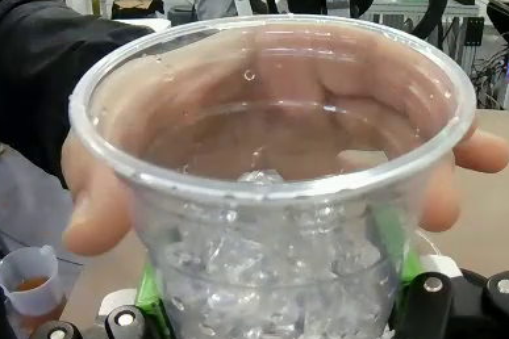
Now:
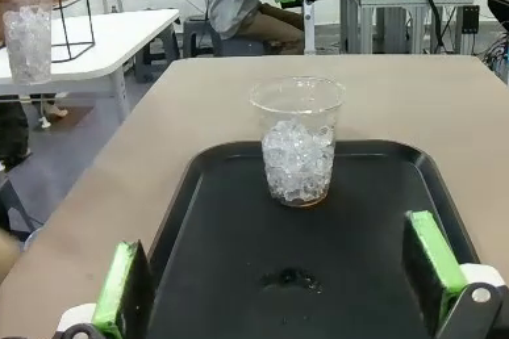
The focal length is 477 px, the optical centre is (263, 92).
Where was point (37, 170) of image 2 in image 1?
[10, 172]
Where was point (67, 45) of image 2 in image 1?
hidden
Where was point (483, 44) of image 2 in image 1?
[483, 55]
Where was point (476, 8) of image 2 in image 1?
[481, 20]
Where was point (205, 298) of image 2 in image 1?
out of view
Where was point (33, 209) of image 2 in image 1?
[4, 220]
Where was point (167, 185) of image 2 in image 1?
hidden
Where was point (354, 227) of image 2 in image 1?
out of view
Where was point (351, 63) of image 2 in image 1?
hidden
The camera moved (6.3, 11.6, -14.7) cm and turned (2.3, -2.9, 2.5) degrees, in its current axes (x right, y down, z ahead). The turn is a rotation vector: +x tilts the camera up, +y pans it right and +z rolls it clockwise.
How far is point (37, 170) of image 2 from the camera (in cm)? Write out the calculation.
Same point in image 1: (10, 172)
Lens distortion: too large to triangulate
Depth ≈ 230.3 cm
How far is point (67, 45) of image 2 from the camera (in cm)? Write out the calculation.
Same point in image 1: hidden, so can't triangulate
Depth ≈ 100.7 cm
